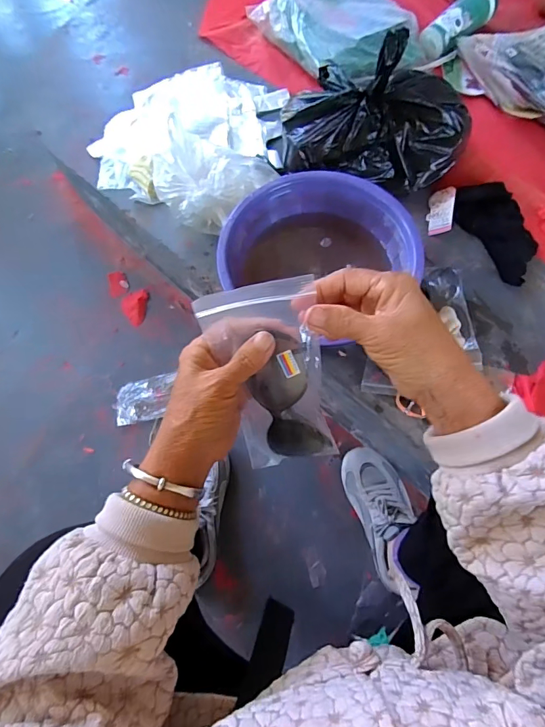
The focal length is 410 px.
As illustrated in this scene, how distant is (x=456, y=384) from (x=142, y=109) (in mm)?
919

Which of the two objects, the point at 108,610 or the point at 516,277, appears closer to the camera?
the point at 108,610

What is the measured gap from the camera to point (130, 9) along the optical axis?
3.348ft

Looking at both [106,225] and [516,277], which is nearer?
[516,277]

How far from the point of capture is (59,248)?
3.577ft

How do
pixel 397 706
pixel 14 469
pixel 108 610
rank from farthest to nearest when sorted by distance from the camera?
pixel 14 469 → pixel 108 610 → pixel 397 706

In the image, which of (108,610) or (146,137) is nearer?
(108,610)

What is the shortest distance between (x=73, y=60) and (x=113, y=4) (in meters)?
0.224

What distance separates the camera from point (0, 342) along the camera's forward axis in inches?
35.63

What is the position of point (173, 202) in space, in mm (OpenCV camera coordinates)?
(-168, -272, 695)

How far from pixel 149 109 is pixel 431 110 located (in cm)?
57.7

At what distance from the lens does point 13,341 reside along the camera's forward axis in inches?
35.68

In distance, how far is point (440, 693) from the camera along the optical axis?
0.226m

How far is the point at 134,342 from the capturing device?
893 millimetres

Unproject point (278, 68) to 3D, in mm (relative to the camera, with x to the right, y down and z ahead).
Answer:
(14, -655, 915)

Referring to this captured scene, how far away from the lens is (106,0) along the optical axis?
1049mm

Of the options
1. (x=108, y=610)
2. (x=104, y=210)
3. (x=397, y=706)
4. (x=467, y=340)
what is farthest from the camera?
(x=104, y=210)

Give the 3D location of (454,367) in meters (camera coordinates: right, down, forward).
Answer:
(0.119, 0.002, 0.269)

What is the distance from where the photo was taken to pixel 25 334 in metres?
0.912

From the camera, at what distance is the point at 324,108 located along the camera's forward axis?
2.221 feet

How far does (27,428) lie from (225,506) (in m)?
0.423

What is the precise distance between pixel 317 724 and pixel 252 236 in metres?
0.609

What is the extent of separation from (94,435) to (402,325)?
0.719 m
